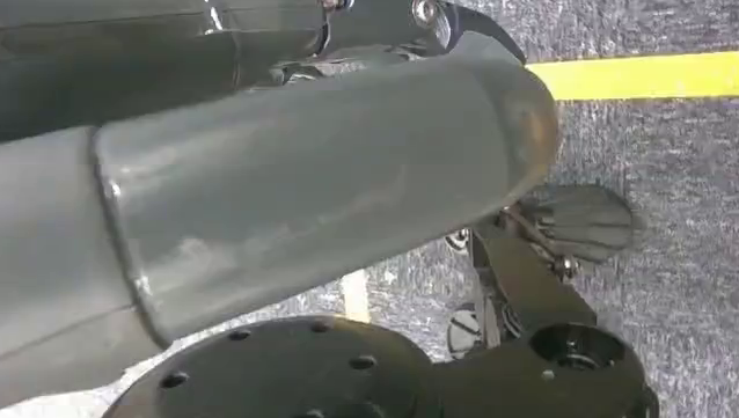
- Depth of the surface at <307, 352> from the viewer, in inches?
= 7.2
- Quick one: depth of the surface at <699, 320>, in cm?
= 56.1
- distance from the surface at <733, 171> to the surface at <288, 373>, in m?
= 0.544
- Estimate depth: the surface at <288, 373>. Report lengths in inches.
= 6.7
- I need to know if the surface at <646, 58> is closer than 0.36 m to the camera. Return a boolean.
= False
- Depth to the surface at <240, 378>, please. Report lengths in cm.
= 17.1
